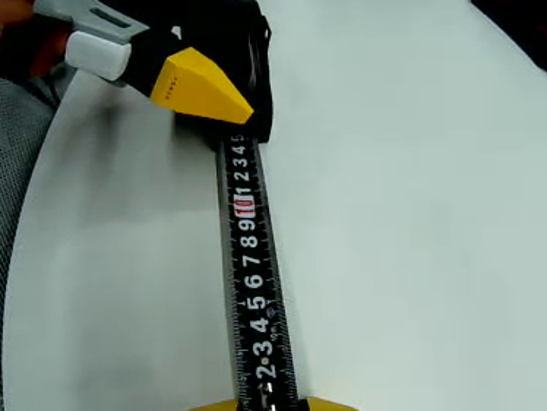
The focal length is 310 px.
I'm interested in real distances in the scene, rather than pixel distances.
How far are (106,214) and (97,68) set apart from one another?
0.286ft

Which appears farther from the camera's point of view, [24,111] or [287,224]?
[24,111]

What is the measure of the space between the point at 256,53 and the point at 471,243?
15.8 cm

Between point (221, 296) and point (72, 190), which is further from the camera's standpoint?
point (72, 190)

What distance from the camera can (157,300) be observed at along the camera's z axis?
0.140 metres

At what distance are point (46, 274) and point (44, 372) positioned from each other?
0.060 meters

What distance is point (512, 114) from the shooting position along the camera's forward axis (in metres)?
0.207

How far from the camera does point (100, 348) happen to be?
0.127m

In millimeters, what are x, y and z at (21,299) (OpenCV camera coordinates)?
(-160, 53, 141)

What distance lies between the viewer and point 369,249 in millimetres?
148

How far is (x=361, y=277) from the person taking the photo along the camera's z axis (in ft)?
0.463

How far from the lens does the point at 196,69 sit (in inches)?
5.33

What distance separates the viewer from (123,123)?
21.2 cm

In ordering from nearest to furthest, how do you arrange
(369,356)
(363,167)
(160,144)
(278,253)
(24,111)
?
1. (369,356)
2. (278,253)
3. (363,167)
4. (160,144)
5. (24,111)

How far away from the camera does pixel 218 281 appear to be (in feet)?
0.471

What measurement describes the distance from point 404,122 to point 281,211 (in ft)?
0.362

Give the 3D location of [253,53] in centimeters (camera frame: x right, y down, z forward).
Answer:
(-1.1, -8.5, 15.7)

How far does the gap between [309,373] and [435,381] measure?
0.061 metres

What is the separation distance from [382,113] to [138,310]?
0.636 ft

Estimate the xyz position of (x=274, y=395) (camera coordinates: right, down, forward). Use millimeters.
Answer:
(0, 68, 97)

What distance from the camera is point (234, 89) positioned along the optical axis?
147mm

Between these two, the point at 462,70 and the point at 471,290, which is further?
the point at 462,70

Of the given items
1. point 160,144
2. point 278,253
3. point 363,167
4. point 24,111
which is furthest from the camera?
point 24,111
